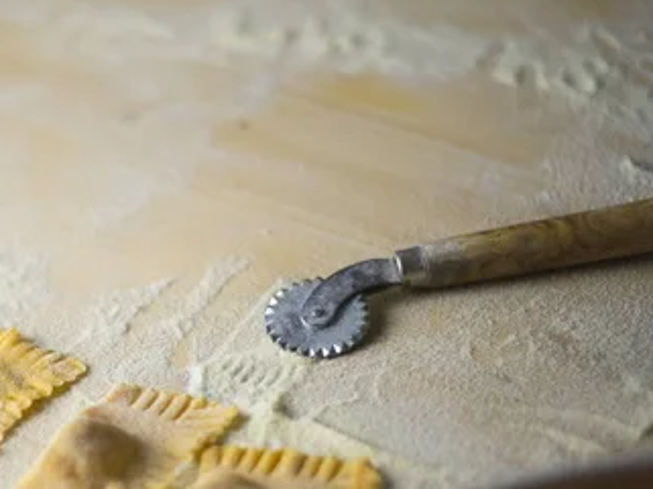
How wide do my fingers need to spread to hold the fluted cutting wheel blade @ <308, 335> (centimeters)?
~3.4 cm.
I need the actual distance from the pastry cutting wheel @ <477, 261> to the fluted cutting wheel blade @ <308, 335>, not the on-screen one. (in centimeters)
~6.0 cm.
